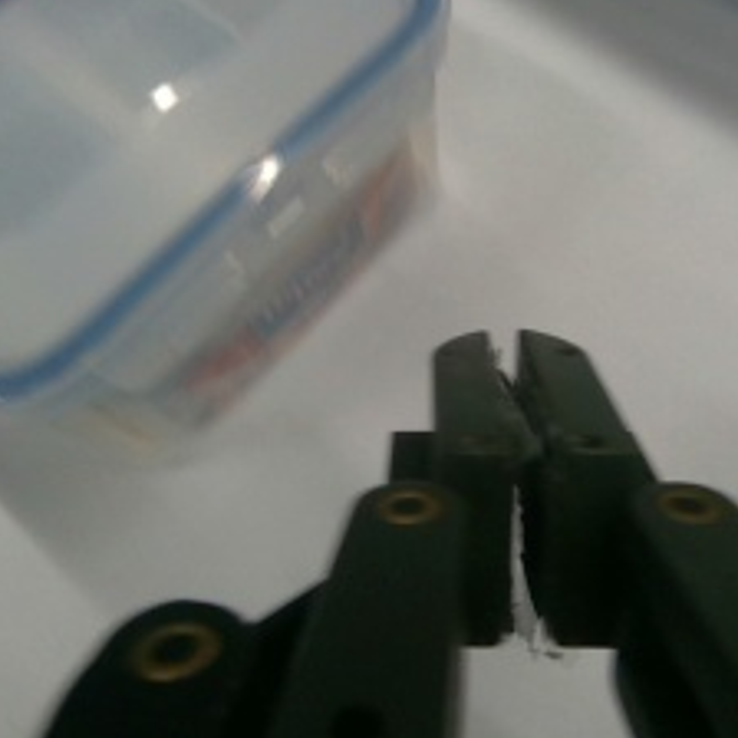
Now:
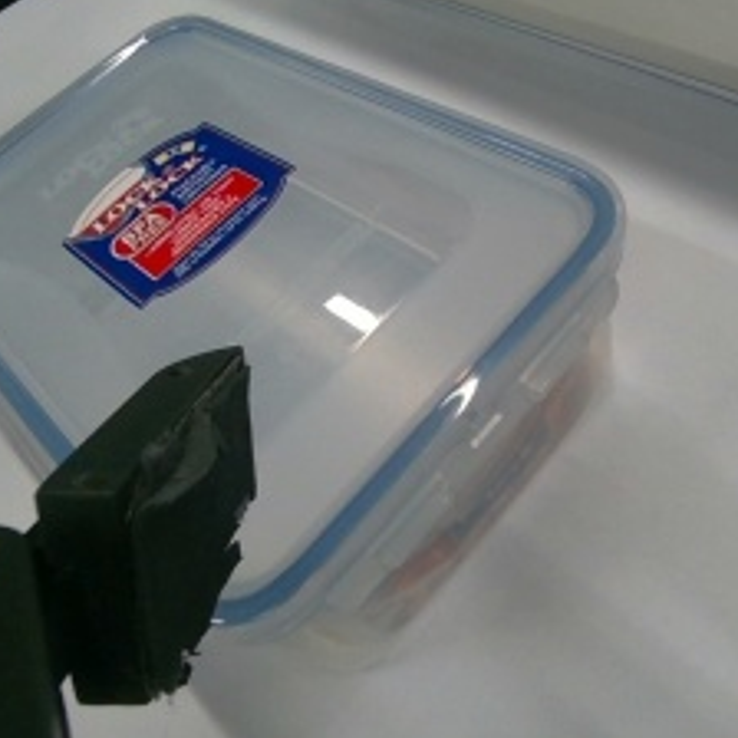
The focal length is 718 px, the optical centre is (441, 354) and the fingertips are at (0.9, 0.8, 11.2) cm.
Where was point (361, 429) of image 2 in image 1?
[149, 206]
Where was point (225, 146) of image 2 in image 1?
out of view
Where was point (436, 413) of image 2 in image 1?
[232, 195]
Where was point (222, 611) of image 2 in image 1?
out of view
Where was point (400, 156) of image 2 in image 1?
out of view
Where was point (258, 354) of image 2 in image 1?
[35, 122]
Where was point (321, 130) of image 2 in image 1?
out of view
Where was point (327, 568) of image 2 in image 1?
[106, 346]
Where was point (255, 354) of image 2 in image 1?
[31, 122]
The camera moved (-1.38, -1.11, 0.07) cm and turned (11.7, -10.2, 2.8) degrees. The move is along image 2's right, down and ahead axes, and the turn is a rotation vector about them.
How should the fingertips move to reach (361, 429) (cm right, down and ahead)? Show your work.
Match in image 1: (149, 206)
Lens distortion: small
Corrected for the turn = (149, 206) rotated by (-11.7, 10.2, -2.8) degrees = (291, 369)
Shift in x = 291 - 361 = -70 px
Pixels from centre = 291 - 441 = -150 px
Depth = (focal length · move right - pixels from centre · move ahead) / shift = (718 · (-1.38) - (-150) · 0.07) / (-70) = (-990.84 - (-10.5)) / (-70) = -980.34 / (-70) = 14.0 cm
Right of the camera = (x - centre x) · depth / focal length = (361 - 441) · 14.0 / 718 = -1.6 cm
Down from the camera = (y - centre y) · depth / focal length = (429 - 354) · 14.0 / 718 = 1.5 cm
Offset = (right, down, depth) - fingertips = (-1.6, 1.5, 14.0) - (0.9, 0.8, 11.2) = (-2.5, 0.7, 2.8) cm
If I closed now, would that point be between the fingertips? no
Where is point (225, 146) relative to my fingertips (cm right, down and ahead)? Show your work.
Match in image 1: out of view, so can't triangulate
Depth by eye ≈ 19.1 cm
Right of the camera = (x - centre x) · depth / focal length = (225 - 441) · 19.1 / 718 = -5.7 cm
Down from the camera = (y - centre y) · depth / focal length = (146 - 354) · 19.1 / 718 = -5.5 cm
Offset = (right, down, depth) - fingertips = (-5.7, -5.5, 19.1) - (0.9, 0.8, 11.2) = (-6.6, -6.3, 7.9) cm
If I closed now, would that point be between the fingertips? no
